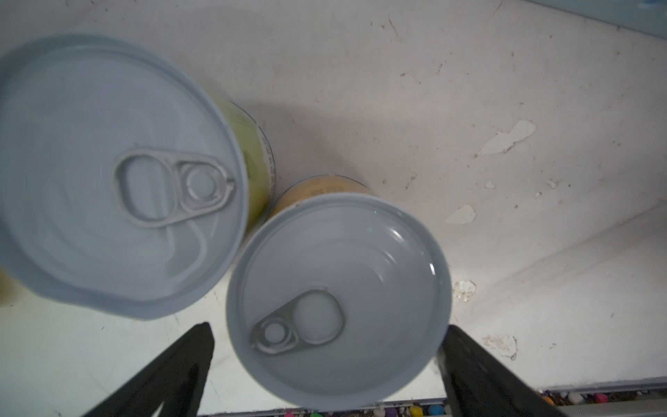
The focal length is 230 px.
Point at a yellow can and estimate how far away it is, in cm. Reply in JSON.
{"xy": [139, 257], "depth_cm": 7.0}
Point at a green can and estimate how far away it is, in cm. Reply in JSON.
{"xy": [118, 172], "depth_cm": 6.5}
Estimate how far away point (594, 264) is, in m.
0.15
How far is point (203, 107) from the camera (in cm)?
6.3
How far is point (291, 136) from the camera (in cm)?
12.4
